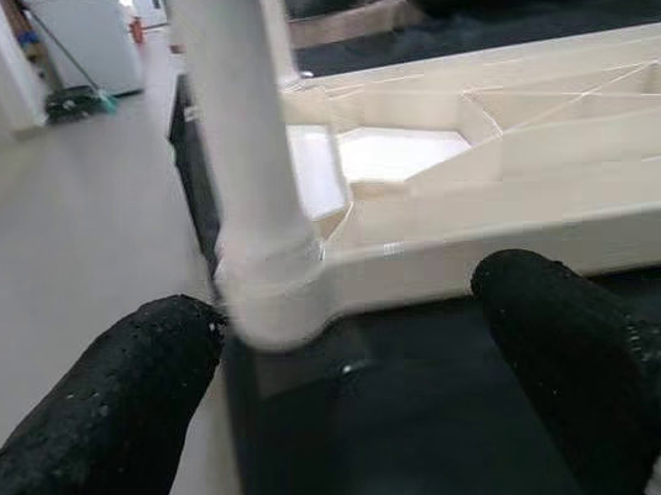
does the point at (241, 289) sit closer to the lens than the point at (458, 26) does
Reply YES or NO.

YES.

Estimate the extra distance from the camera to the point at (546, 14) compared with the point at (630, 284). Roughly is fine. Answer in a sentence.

The depth gap between the point at (630, 284) and the farther point at (546, 14) is 0.55 metres.

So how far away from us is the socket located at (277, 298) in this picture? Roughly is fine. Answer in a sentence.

Relative to the camera, the socket located at (277, 298) sits at a depth of 0.23 metres.

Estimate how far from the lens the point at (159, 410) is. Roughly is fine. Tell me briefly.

The depth of the point at (159, 410) is 0.07 metres.

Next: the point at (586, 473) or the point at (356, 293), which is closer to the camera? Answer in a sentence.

When the point at (586, 473) and the point at (356, 293) are compared by distance to the camera, the closer is the point at (586, 473).

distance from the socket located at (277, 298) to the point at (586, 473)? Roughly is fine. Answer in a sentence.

Going straight from the socket located at (277, 298) to the point at (586, 473) covers 0.17 metres.

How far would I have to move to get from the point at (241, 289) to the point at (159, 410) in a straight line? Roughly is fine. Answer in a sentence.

Measured point to point, the point at (241, 289) and the point at (159, 410) are 0.15 metres apart.

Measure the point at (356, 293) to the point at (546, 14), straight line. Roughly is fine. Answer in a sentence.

distance from the point at (356, 293) to the point at (546, 14) is roughly 0.74 metres

